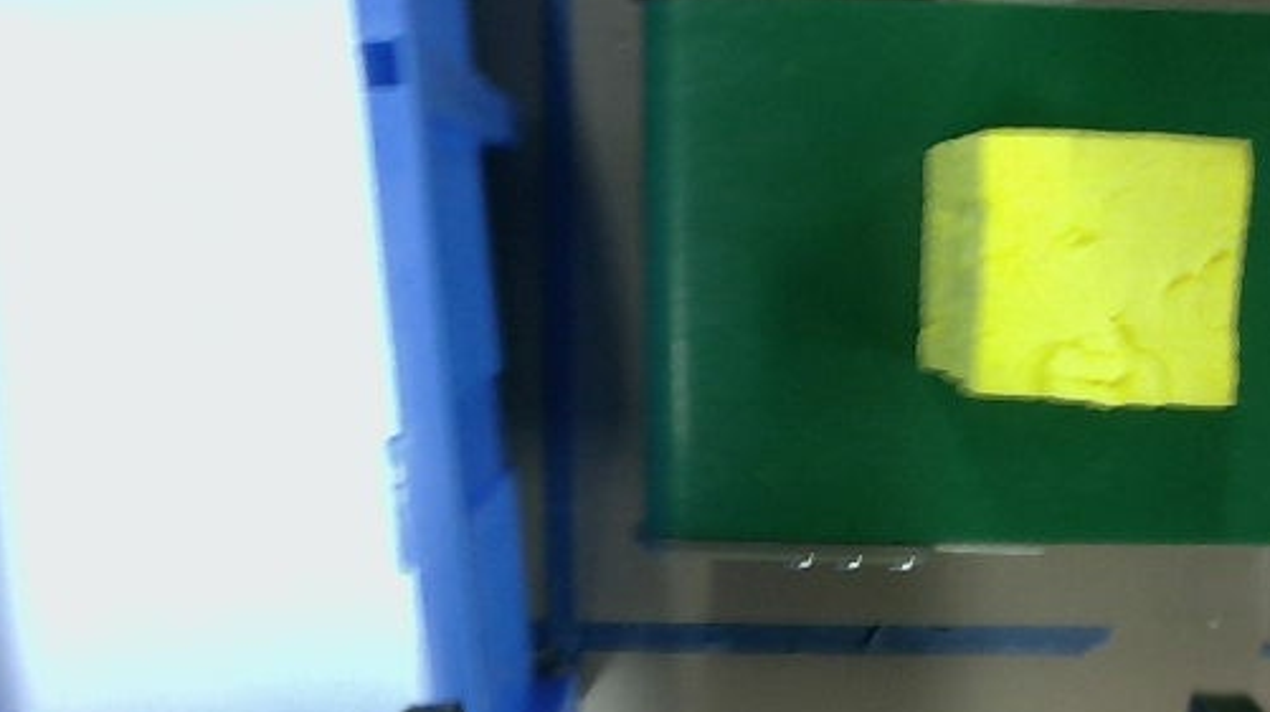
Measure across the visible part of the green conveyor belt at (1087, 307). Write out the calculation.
Real span ≈ 17.2 cm
Opposite edges: (1087, 8), (1087, 540)
Span in pixels = 540 − 8 = 532 px
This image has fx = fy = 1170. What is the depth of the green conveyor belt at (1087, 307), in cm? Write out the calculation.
Depth = focal length × real span / span in pixels = 1170 × 17.2 / 532 = 37.8 cm
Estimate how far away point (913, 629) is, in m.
0.455
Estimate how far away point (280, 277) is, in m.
0.397
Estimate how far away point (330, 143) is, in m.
0.391
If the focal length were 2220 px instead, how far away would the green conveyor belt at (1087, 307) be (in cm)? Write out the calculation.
Depth = focal length × real span / span in pixels = 2220 × 17.2 / 532 = 71.8 cm
